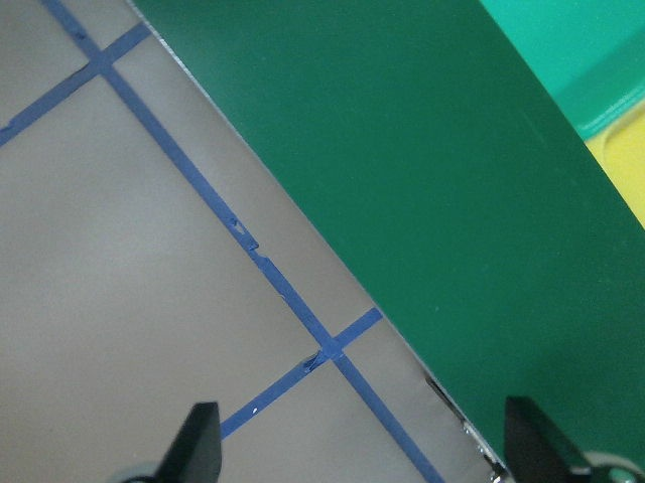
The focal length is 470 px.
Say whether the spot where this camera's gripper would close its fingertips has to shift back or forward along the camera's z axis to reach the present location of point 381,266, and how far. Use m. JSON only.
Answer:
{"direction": "forward", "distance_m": 0.095}

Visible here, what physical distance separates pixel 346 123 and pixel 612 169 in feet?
0.71

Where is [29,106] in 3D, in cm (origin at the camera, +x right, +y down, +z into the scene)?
(-19.3, -8.6, 29.9)

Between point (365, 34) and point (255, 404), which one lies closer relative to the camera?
point (365, 34)

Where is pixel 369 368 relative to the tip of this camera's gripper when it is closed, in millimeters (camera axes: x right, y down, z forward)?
(18, 32, 168)

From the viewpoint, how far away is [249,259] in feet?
1.04

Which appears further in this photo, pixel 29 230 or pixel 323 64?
pixel 29 230

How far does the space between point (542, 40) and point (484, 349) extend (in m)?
0.22

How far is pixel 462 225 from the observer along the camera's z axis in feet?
0.85

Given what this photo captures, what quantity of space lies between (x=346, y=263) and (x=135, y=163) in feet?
0.53

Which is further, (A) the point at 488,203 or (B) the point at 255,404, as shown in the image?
(B) the point at 255,404

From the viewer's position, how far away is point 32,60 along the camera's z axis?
0.978 ft

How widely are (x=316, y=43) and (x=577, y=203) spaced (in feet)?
0.56

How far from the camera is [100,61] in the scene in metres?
0.30

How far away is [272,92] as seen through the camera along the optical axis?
24.6 cm

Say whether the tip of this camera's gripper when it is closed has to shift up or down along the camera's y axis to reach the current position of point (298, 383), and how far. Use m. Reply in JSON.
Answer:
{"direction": "down", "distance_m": 0.042}

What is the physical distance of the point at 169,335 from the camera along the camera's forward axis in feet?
1.04

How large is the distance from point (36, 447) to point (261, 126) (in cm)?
26.7

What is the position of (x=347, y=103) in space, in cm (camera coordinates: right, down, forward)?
(1.0, -7.3, 25.0)

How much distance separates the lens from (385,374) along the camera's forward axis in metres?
0.33

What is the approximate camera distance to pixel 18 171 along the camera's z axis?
30.2 cm

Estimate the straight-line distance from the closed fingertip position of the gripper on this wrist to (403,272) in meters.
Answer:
0.11

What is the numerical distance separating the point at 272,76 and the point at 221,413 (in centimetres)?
22.5

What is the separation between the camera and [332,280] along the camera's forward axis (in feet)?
1.05

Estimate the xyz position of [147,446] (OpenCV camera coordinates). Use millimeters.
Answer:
(-124, 143, 319)
